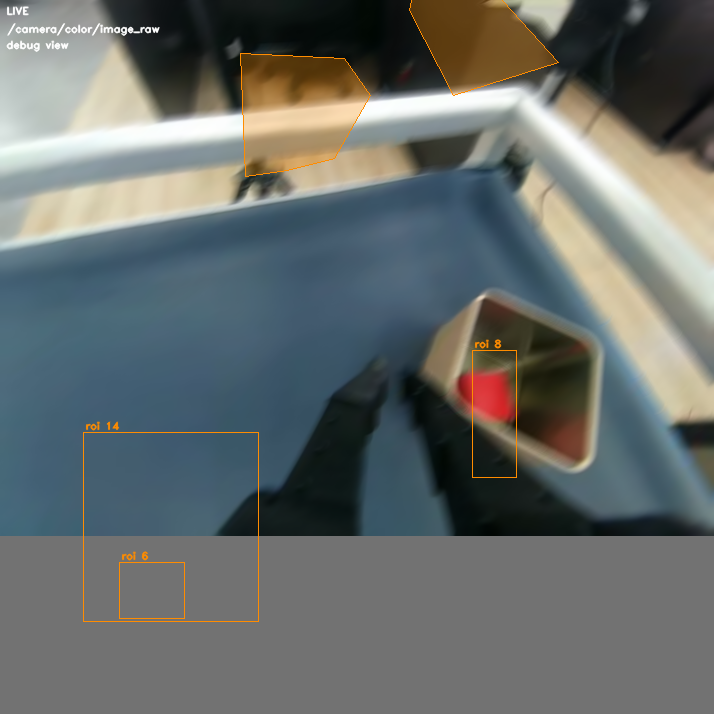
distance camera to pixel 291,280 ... 23.7 centimetres
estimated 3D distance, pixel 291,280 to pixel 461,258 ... 15.9 centimetres
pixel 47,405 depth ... 19.0 centimetres
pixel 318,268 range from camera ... 24.4 centimetres
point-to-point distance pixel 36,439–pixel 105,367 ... 5.9 centimetres
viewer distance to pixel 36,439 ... 18.2 centimetres
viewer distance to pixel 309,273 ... 24.1 centimetres
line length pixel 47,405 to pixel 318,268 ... 21.8 centimetres
